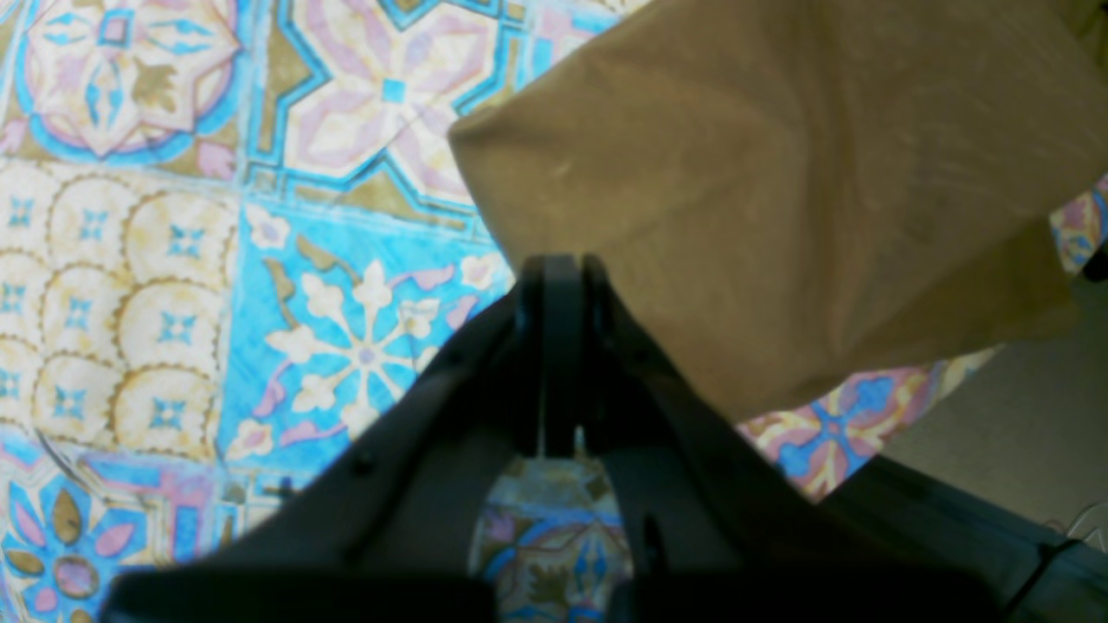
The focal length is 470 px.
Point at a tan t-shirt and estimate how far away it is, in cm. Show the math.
Pixel: (780, 192)
Edges: (480, 210), (1053, 210)
Size in pixels = 1053 - 480 = 573 px
True size ~ 22.1 cm
Distance from the camera = focal length * true size / size in pixels = 470 * 22.1 / 573 = 18.1 cm
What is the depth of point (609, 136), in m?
0.161
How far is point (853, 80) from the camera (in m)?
0.170
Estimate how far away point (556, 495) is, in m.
0.173
